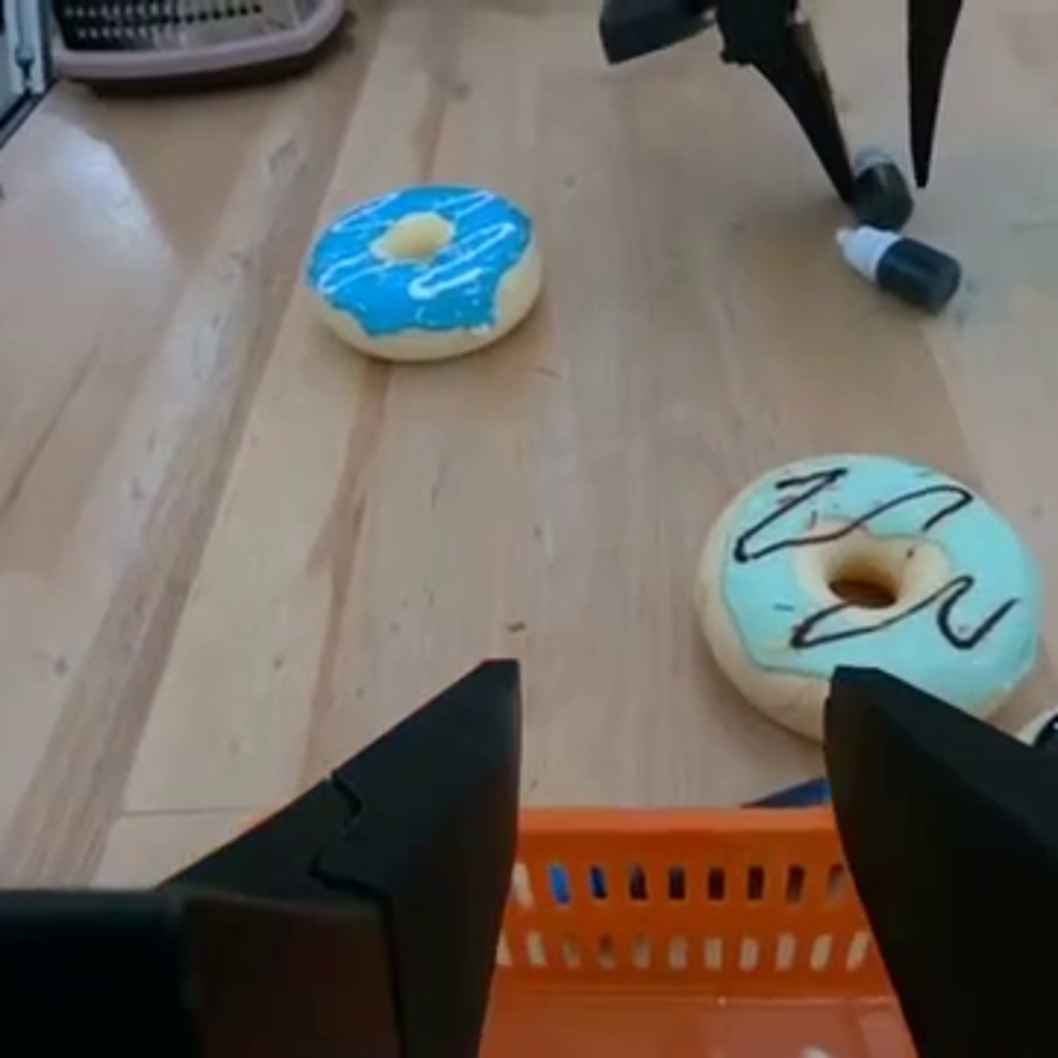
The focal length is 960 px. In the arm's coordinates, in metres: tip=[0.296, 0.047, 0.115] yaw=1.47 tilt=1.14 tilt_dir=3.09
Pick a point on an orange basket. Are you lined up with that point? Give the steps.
Orange basket: pixel (686, 941)
Where the gripper would land if it went straight down: (696, 1027)
Gap right in the picture ≈ -0.001 m
Gap up in the picture ≈ 0.009 m
Picture right, in the arm's axes = (cos(yaw), sin(yaw)) = (cos(1.47), sin(1.47)) = (0.101, 0.995)
Picture up, in the arm's axes = (-sin(yaw), cos(yaw)) = (-0.995, 0.101)
Move = gap right × picture right + gap up × picture up = -0.001 × (0.101, 0.995) + 0.009 × (-0.995, 0.101) = (-0.009, 0.000) m
Goal = tip + move = (0.296, 0.047) + (-0.009, 0.000) = (0.287, 0.047) m
Distance to move = √((-0.009)² + 0.000²) = 0.009 m
Lined up (within 0.02 m)? 0.009 < 0.02, so yes
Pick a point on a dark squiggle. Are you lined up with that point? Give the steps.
Dark squiggle: pixel (962, 583)
Where the gripper would land if it went straight down: (696, 1027)
Gap right in the picture ≈ 0.069 m
Gap up in the picture ≈ 0.084 m
Picture right, in the arm's axes = (cos(yaw), sin(yaw)) = (cos(1.47), sin(1.47)) = (0.101, 0.995)
Picture up, in the arm's axes = (-sin(yaw), cos(yaw)) = (-0.995, 0.101)
Move = gap right × picture right + gap up × picture up = 0.069 × (0.101, 0.995) + 0.084 × (-0.995, 0.101) = (-0.077, 0.077) m
Goal = tip + move = (0.296, 0.047) + (-0.077, 0.077) = (0.219, 0.124) m
Distance to move = √((-0.077)² + 0.077²) = 0.109 m
Lined up (within 0.02 m)? 0.109 ≥ 0.02, so no
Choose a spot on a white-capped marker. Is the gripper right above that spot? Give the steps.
White-capped marker: pixel (897, 263)
Where the gripper would land if it went straight down: (696, 1027)
Gap right in the picture ≈ 0.089 m
Gap up in the picture ≈ 0.238 m
Picture right, in the arm's axes = (cos(yaw), sin(yaw)) = (cos(1.47), sin(1.47)) = (0.101, 0.995)
Picture up, in the arm's axes = (-sin(yaw), cos(yaw)) = (-0.995, 0.101)
Move = gap right × picture right + gap up × picture up = 0.089 × (0.101, 0.995) + 0.238 × (-0.995, 0.101) = (-0.228, 0.113) m
Goal = tip + move = (0.296, 0.047) + (-0.228, 0.113) = (0.068, 0.160) m
Distance to move = √((-0.228)² + 0.113²) = 0.254 m
Lined up (within 0.02 m)? 0.254 ≥ 0.02, so no
